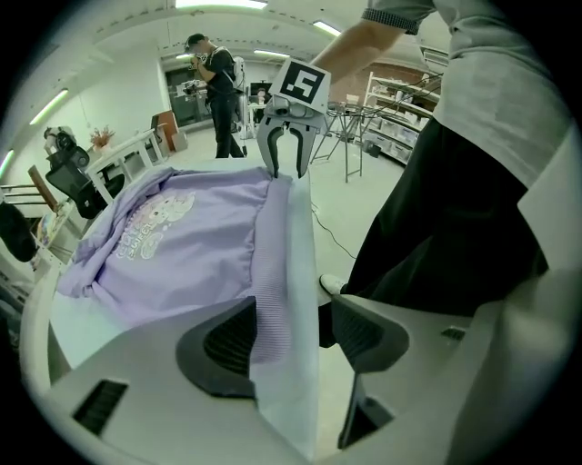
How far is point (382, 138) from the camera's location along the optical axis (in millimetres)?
2522

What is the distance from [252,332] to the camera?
7.9 cm

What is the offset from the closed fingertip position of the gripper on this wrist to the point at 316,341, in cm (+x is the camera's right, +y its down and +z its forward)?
(1.7, 5.6, 0.4)

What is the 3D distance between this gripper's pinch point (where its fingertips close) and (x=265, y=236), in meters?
0.09

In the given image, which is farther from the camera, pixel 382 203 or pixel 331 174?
pixel 331 174

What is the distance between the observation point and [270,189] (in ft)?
0.80

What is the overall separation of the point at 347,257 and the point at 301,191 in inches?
32.57

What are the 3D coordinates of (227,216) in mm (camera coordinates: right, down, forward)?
(-102, -25, 207)

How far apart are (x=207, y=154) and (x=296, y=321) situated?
291.7 cm

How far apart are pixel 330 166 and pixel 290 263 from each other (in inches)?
83.04

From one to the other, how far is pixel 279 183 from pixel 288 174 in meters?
0.07

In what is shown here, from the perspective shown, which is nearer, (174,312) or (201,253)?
(174,312)

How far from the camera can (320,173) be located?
68.28 inches

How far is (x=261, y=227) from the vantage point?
188 millimetres

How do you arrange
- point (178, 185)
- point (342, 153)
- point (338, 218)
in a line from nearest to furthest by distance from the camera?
point (178, 185) < point (338, 218) < point (342, 153)

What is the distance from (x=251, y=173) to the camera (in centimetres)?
26.5

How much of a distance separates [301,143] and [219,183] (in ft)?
0.61

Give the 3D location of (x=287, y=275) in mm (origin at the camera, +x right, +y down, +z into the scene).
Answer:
(-5, 52, 158)

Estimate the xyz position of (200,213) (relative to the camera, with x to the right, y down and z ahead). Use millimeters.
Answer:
(-161, -32, 214)

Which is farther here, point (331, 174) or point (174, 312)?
point (331, 174)

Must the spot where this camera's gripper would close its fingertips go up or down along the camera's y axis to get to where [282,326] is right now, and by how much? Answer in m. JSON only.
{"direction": "down", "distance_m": 0.035}

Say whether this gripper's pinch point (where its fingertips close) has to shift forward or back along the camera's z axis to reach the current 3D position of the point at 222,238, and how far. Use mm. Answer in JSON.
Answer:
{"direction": "forward", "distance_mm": 67}

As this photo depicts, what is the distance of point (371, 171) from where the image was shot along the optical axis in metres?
2.02

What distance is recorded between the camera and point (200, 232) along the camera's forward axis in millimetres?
184

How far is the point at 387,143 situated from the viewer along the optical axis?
248.1cm

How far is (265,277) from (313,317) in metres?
0.07

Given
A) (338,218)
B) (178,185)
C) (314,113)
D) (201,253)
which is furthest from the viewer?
(338,218)
